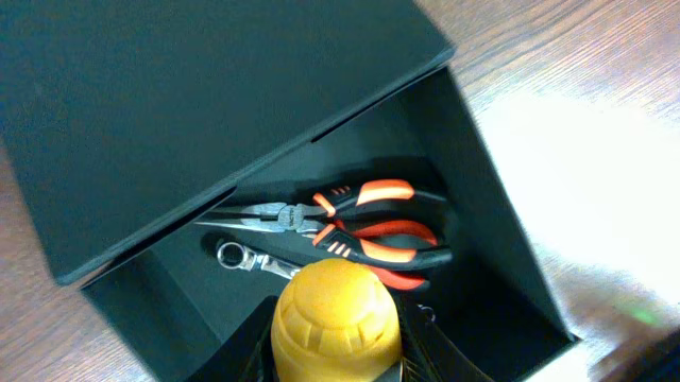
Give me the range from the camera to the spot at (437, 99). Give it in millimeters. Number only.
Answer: 186
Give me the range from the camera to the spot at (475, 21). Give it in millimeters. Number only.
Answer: 244
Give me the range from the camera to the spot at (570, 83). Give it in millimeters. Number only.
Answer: 266
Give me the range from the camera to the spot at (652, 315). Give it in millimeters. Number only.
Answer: 319
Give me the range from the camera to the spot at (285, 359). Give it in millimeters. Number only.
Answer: 73
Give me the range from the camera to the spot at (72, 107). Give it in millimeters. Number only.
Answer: 158
